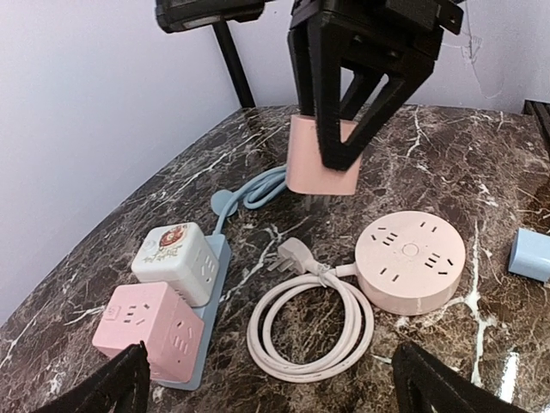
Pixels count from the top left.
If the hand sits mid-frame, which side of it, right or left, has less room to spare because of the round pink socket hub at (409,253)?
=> right
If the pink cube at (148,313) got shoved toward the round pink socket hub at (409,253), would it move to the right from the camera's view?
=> yes
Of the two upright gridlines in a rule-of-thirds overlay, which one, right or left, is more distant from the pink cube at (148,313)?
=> right
